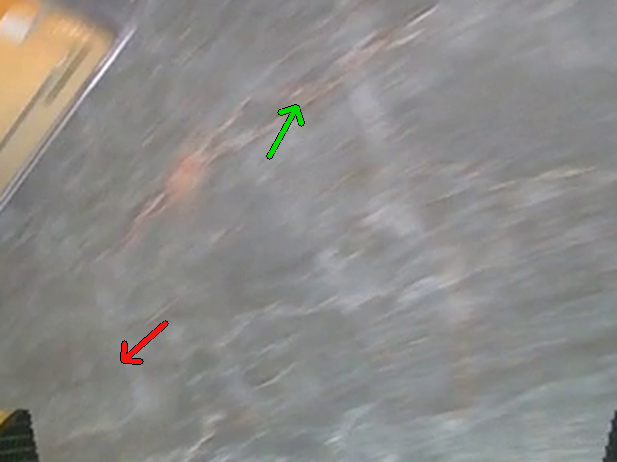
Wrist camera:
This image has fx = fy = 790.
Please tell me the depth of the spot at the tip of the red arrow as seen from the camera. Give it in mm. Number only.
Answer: 252
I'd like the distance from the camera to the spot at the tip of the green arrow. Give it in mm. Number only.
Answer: 213
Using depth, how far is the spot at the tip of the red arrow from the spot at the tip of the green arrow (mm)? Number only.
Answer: 100
